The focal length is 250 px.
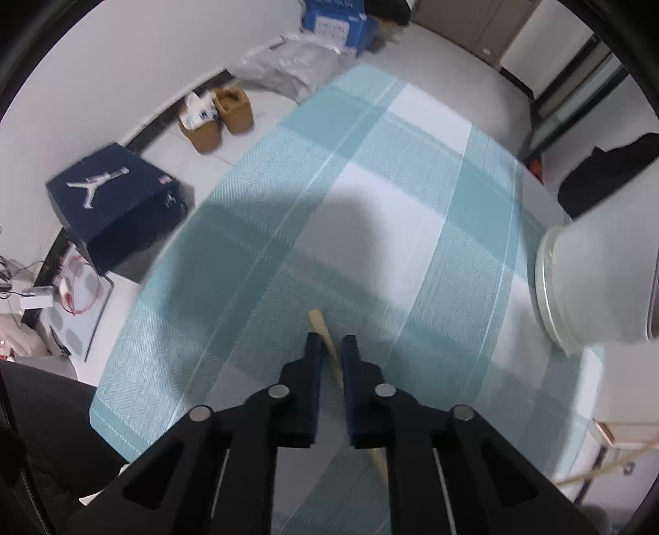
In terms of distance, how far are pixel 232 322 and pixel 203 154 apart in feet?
2.27

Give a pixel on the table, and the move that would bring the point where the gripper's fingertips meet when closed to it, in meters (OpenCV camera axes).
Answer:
(395, 230), offset (0.038, -0.064, 0.012)

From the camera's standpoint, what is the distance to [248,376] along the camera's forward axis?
0.11m

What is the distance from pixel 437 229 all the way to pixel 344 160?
0.07 meters

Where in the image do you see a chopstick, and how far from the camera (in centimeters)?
[320,324], 12.3 centimeters

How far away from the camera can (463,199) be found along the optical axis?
0.16 meters

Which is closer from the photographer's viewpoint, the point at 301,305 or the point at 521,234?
the point at 301,305

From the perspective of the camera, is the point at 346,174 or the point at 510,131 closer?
the point at 346,174

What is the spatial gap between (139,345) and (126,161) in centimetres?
61.0

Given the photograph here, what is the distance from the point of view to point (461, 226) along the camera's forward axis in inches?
5.96

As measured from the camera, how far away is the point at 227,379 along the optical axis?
0.368 ft

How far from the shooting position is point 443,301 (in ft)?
0.45

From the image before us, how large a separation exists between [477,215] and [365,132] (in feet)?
0.33

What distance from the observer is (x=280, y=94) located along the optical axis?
0.69 meters

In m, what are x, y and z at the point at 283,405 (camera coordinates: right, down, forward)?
(-0.014, 0.039, 0.072)

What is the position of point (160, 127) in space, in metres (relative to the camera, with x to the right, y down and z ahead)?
(-0.548, -0.499, 0.573)

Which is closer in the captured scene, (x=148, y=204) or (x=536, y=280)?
(x=536, y=280)

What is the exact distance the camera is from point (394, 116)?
16.7cm

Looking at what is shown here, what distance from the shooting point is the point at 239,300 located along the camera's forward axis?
121 millimetres
